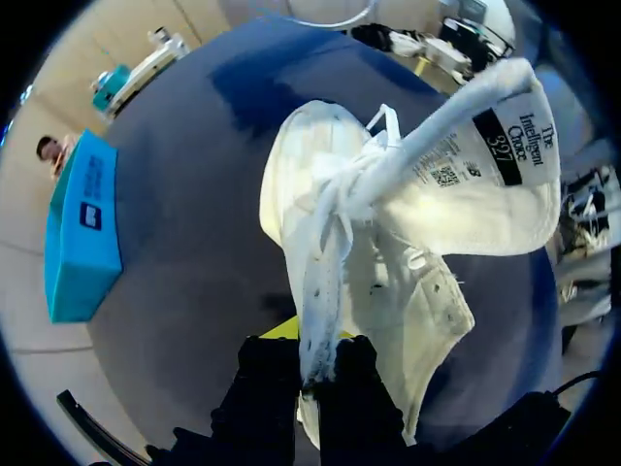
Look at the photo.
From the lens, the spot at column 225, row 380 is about 20.2 centimeters away.
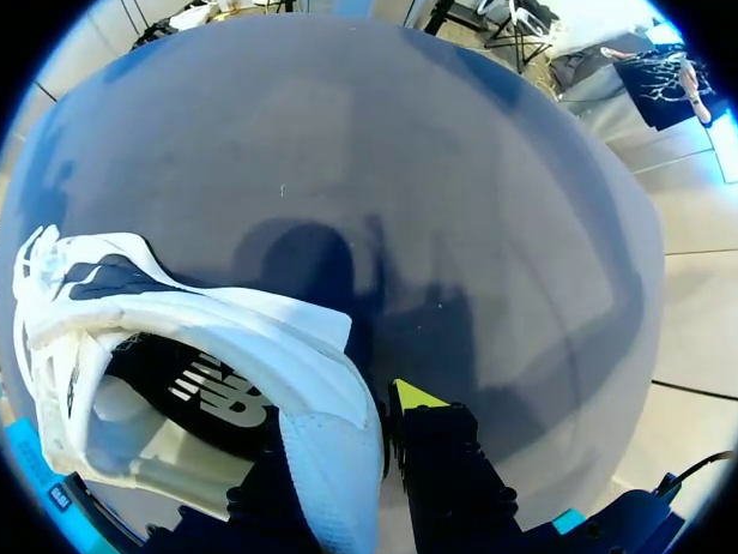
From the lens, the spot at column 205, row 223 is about 13.3 centimeters away.
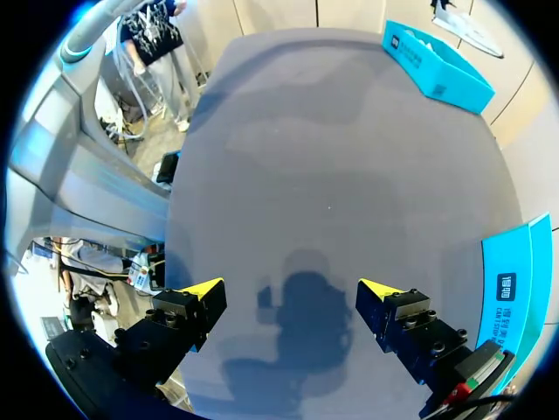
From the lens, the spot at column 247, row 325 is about 24.3 centimeters away.
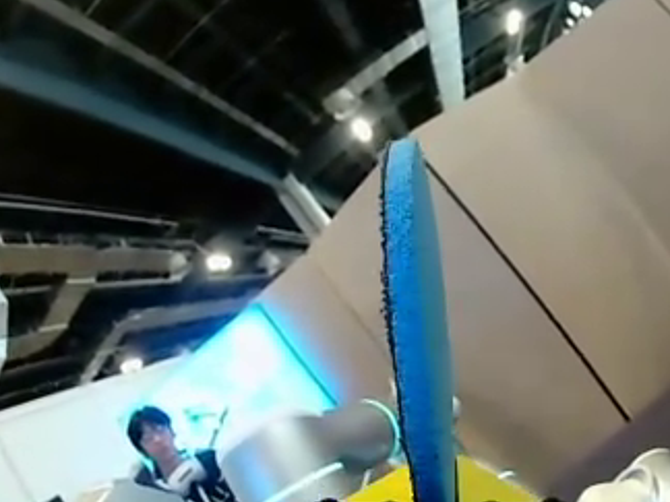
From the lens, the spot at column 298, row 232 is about 665.5 centimeters away.
